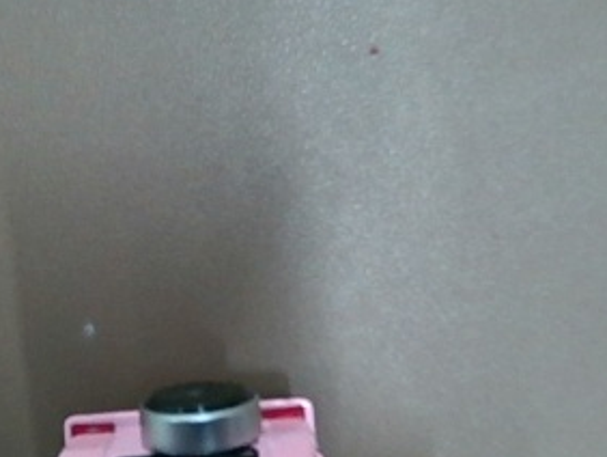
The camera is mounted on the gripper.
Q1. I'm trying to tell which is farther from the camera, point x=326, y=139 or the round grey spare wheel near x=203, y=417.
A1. point x=326, y=139

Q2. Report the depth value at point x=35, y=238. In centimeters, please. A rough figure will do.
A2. 17 centimeters

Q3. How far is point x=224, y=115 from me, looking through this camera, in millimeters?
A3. 171 millimeters

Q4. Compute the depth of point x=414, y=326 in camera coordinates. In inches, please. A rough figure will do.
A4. 7 inches

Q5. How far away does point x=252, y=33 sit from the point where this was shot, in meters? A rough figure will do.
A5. 0.17 meters

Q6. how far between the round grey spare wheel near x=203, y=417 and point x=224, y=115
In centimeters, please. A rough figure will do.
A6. 6 centimeters

